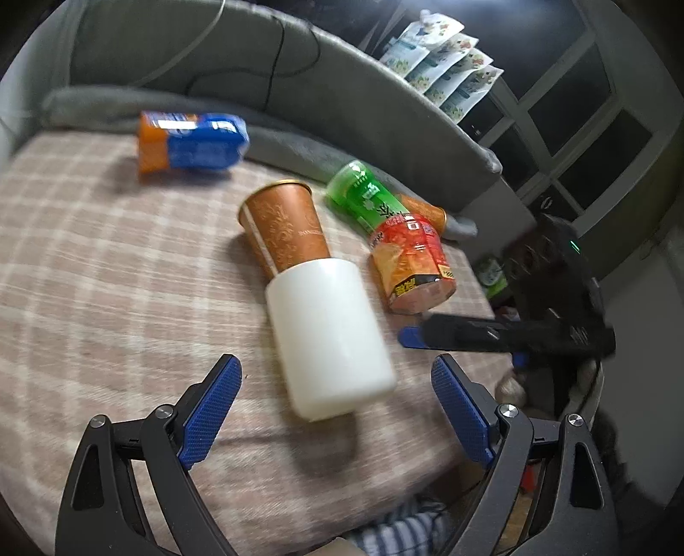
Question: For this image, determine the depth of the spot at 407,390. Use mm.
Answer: It's roughly 243 millimetres from the lens.

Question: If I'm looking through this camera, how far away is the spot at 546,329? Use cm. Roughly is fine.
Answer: 10 centimetres from the camera.

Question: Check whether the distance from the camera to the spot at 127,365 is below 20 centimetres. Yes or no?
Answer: Yes.

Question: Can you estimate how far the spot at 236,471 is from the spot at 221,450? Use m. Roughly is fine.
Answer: Just about 0.02 metres.

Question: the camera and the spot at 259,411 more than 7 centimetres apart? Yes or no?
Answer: Yes.

